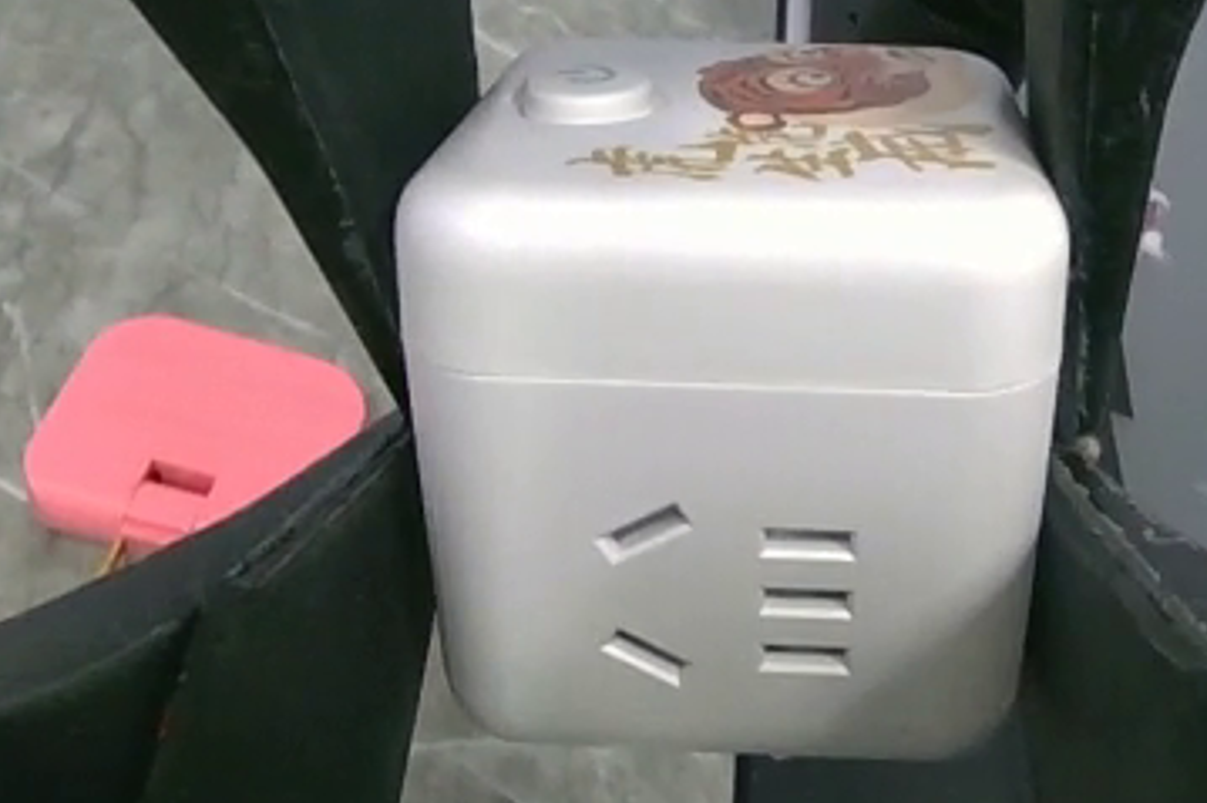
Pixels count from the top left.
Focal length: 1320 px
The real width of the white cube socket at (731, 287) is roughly 2 inches.
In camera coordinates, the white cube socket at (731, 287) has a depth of 4 inches.
